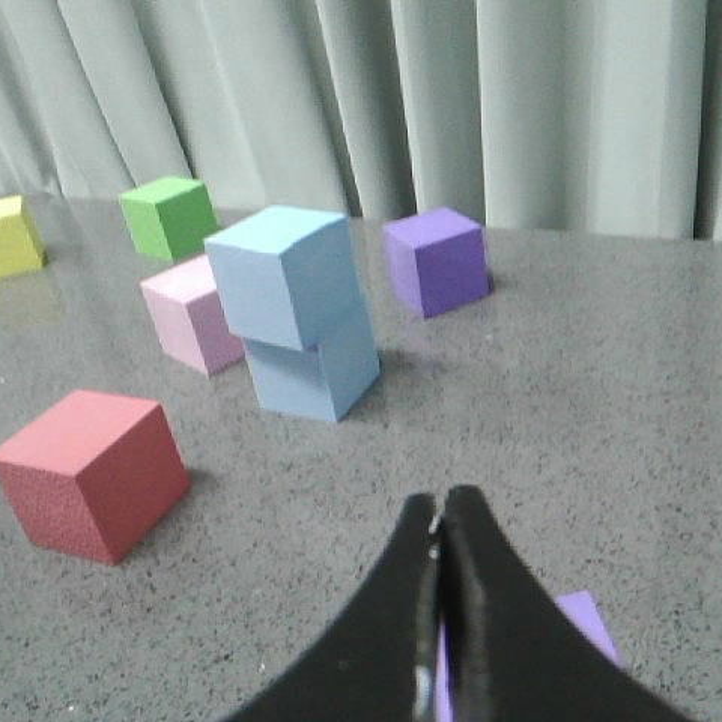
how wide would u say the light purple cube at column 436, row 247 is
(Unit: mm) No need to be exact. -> 78
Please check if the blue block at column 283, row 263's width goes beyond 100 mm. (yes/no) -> no
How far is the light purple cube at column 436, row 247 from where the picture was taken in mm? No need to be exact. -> 555
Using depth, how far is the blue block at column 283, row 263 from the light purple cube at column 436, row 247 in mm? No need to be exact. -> 175
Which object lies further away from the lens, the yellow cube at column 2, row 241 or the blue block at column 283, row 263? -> yellow cube
